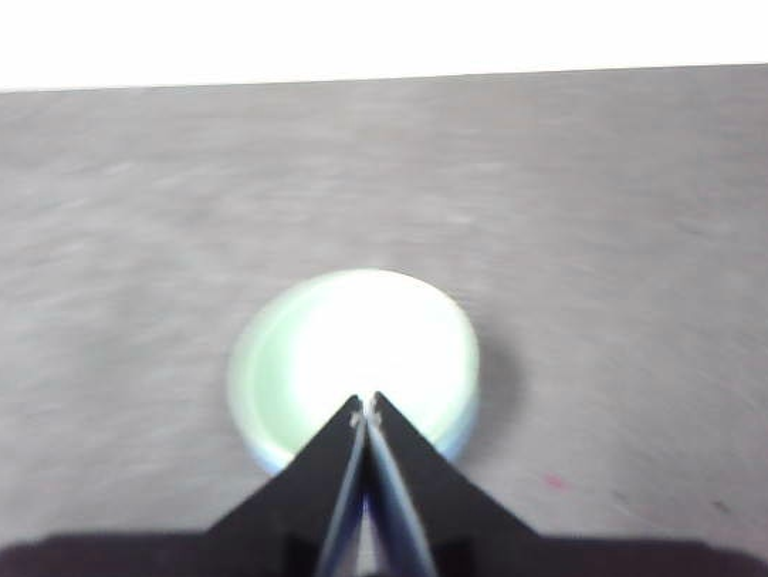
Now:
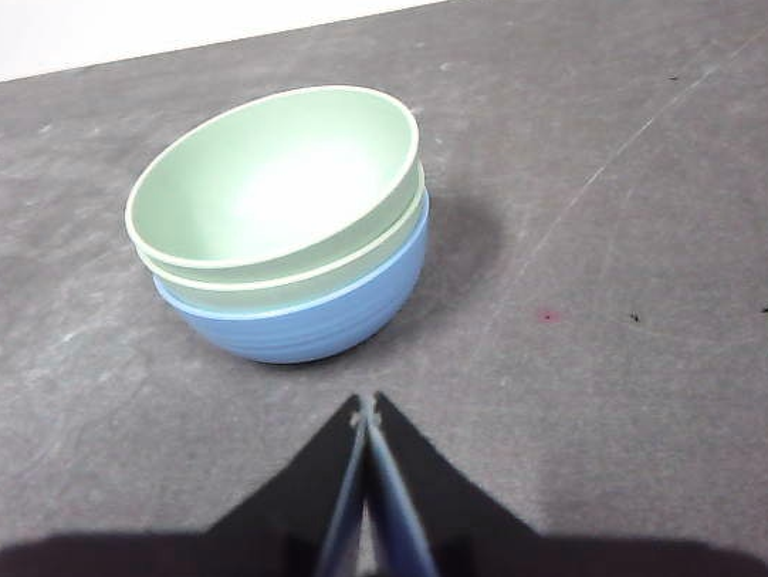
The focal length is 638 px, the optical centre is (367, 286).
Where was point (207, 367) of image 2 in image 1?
hidden
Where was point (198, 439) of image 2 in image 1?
hidden
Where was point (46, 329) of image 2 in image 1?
[145, 416]
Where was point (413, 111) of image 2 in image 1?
[455, 220]
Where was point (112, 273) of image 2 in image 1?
[197, 363]
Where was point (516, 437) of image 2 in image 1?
out of view
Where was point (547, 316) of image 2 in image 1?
[555, 482]
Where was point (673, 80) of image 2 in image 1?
[690, 233]
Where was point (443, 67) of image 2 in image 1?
[486, 168]
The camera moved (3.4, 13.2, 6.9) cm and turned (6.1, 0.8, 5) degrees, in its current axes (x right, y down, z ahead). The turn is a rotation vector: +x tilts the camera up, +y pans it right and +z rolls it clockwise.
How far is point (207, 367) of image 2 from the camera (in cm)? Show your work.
Same point in image 1: hidden, so can't triangulate
Depth ~ 32.3 cm
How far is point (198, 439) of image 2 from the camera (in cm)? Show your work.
Same point in image 1: hidden, so can't triangulate
Depth ~ 28.7 cm
